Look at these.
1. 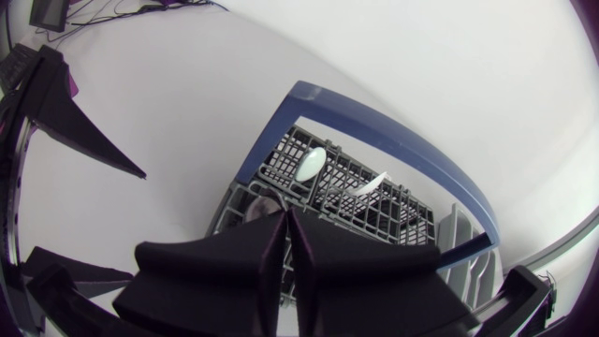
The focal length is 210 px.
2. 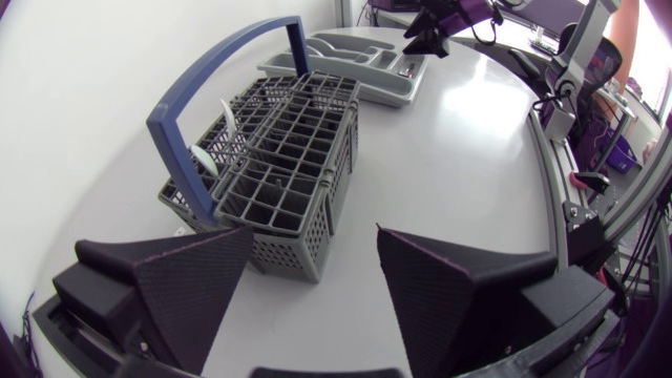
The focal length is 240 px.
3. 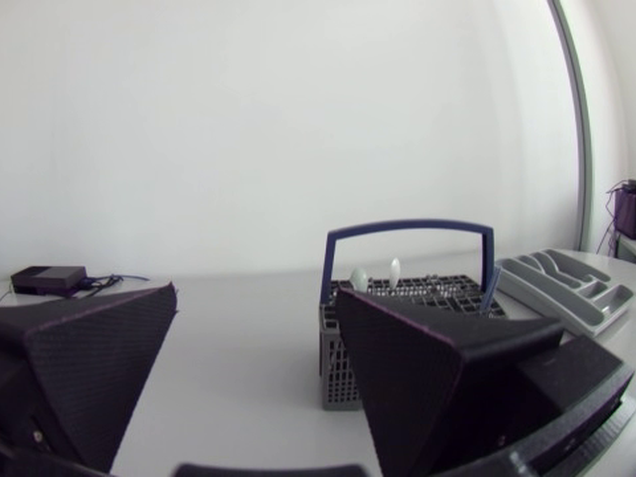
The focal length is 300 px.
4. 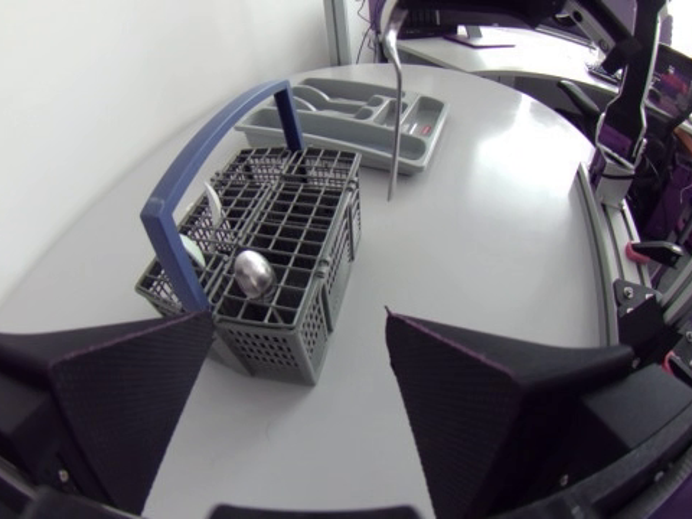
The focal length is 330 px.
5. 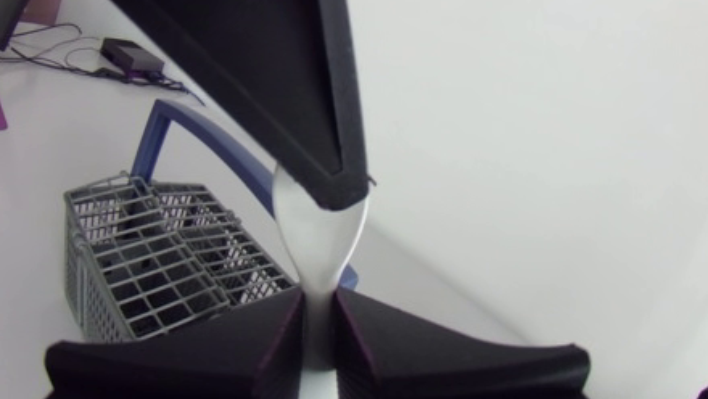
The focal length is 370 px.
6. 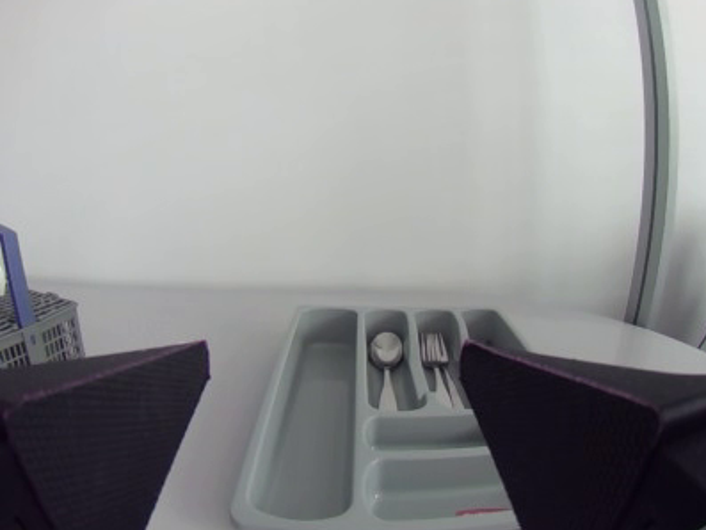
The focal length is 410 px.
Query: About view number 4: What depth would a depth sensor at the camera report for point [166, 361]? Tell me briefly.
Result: Estimated at 6.8 centimetres.
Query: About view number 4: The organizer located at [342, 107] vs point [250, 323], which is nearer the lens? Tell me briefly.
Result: Looks like point [250, 323].
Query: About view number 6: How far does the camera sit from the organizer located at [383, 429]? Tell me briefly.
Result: Depth: 32.8 centimetres.
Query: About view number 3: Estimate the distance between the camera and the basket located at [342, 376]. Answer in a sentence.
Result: Its depth is about 31.3 centimetres.
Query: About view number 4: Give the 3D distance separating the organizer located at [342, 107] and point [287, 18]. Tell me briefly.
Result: ~65.5 centimetres
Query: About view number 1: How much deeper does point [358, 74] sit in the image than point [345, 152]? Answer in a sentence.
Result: My estimate is 17.3 centimetres.
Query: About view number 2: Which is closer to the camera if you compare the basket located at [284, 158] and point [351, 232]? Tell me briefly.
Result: The basket located at [284, 158].
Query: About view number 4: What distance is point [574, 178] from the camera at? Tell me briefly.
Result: Roughly 48.5 centimetres.
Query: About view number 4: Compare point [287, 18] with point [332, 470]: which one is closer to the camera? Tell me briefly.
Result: Should be point [332, 470].
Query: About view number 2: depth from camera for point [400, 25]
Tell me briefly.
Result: Close to 105.4 centimetres.
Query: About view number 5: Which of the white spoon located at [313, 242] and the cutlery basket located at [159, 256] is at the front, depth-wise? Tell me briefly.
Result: Going with the white spoon.
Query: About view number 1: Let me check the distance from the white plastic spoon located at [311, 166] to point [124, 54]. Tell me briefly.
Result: Straight line: 49.3 centimetres.
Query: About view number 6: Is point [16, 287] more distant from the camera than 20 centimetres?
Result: Yes
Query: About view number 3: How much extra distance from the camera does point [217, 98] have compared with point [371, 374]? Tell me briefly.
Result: About 61.8 centimetres.
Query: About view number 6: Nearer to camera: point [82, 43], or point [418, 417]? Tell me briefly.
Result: Point [418, 417], by the look of it.
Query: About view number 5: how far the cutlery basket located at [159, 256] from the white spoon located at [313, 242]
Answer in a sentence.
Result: I get 18.2 centimetres.
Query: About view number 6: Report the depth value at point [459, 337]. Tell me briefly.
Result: Around 48.7 centimetres.
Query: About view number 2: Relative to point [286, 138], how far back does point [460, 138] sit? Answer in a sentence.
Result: Depth difference is 17.0 centimetres.
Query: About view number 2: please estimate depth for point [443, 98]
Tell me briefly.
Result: Close to 45.7 centimetres.
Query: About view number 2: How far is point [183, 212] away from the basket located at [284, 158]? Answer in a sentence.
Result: They're about 9.8 centimetres apart.
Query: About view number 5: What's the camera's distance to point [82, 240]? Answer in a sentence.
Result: That's 20.1 centimetres.
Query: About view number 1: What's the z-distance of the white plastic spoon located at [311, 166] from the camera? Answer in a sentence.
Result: The depth is 16.0 centimetres.
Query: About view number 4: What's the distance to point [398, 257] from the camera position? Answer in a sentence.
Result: Its depth is about 39.5 centimetres.
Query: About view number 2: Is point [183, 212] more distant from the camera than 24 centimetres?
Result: No
